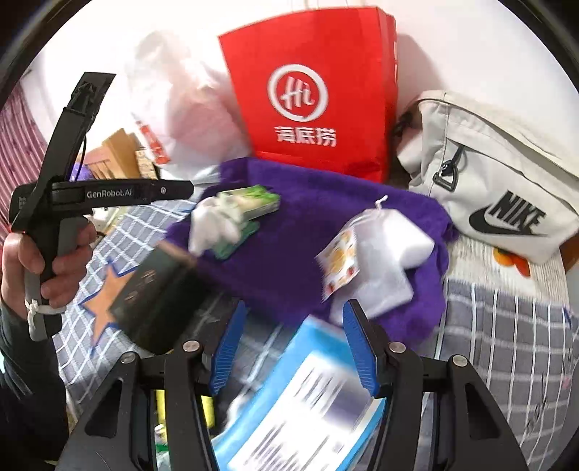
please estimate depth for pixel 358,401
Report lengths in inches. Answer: 4.7 in
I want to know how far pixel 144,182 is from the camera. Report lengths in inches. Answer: 4.8 in
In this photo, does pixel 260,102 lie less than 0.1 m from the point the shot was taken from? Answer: No
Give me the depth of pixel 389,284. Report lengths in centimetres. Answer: 19.0 cm
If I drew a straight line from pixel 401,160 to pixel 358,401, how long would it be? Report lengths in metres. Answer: 0.287 m
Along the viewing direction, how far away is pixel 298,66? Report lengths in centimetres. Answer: 20.8 cm
